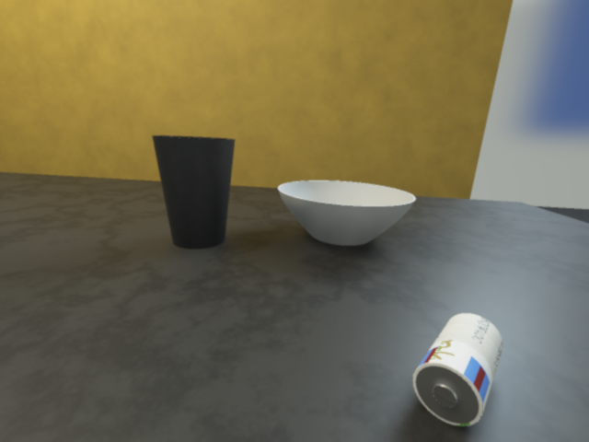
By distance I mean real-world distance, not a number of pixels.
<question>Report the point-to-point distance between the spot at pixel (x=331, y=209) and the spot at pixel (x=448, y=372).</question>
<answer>About 170 millimeters.</answer>
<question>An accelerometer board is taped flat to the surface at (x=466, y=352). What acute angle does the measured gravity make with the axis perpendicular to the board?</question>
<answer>About 9°.</answer>
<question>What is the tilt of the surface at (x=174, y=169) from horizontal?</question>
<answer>About 84°.</answer>
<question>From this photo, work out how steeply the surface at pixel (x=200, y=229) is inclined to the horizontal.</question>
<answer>About 84°.</answer>
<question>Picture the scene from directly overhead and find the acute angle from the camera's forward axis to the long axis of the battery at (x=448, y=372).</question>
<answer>About 41°.</answer>
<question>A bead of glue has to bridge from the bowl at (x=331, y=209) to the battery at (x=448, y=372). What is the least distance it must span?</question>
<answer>About 123 millimeters.</answer>
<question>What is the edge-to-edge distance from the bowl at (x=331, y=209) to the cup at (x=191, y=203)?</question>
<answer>About 51 millimeters.</answer>
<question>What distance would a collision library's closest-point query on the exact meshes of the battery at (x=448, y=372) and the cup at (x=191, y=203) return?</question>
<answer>About 209 millimeters.</answer>
